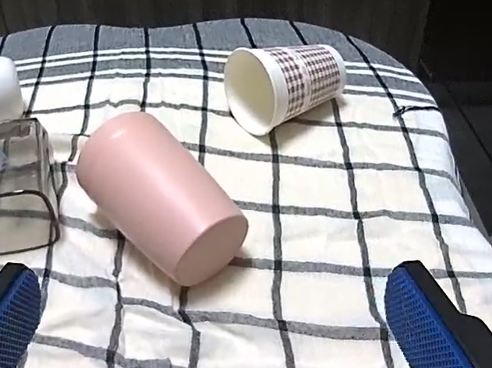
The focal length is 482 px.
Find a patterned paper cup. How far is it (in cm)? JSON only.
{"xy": [283, 85], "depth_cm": 37.9}
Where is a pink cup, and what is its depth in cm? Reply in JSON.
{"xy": [163, 198], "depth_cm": 28.3}
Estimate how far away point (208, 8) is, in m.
1.058
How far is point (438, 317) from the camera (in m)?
0.086
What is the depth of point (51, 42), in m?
0.571
